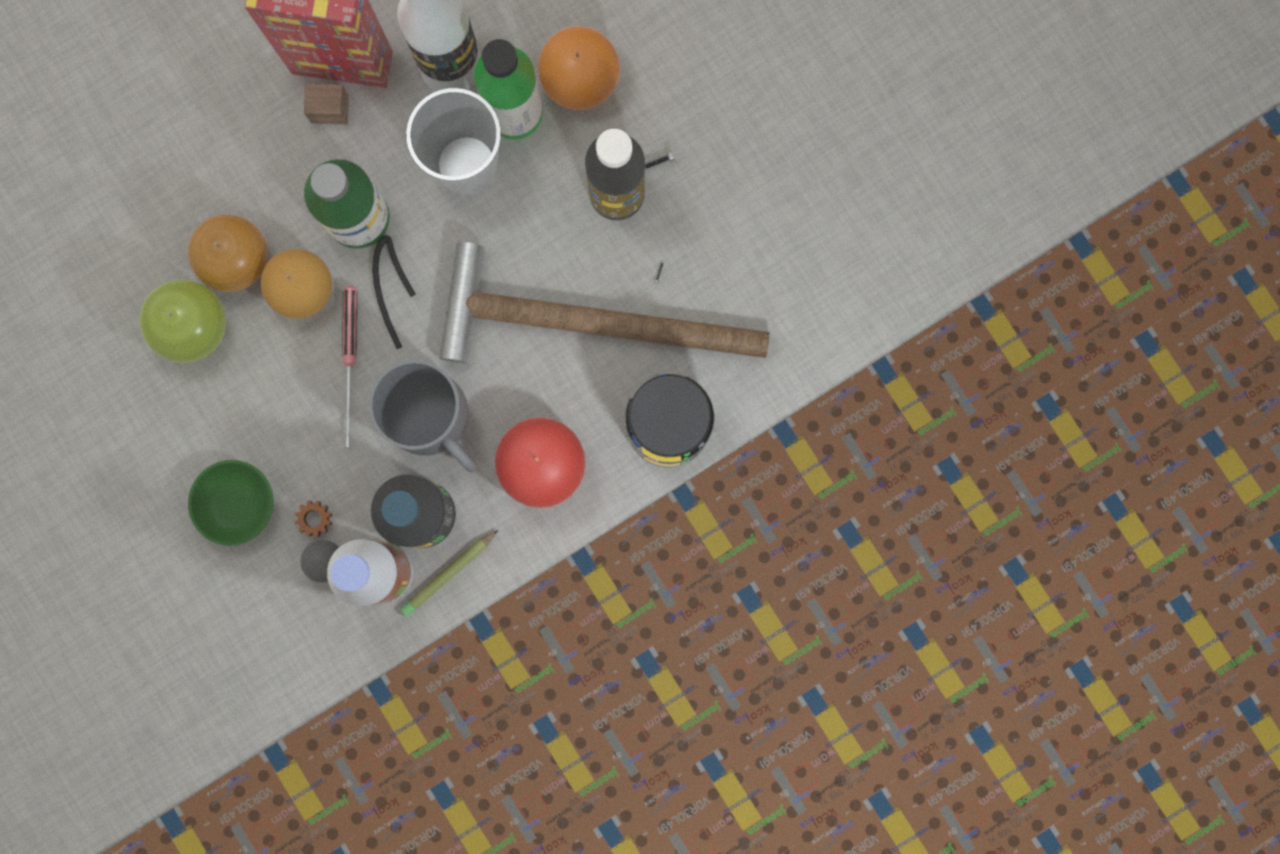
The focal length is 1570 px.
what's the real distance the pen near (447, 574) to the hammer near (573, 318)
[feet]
It comes to 0.9 feet.

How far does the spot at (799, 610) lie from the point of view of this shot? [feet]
Estimated at 6.8 feet.

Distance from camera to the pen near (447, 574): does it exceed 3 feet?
Yes

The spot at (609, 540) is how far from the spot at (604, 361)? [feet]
Roughly 2.1 feet in a straight line.

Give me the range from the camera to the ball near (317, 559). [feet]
Maybe 4.7 feet.

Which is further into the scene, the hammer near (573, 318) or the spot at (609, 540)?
My answer is the spot at (609, 540).

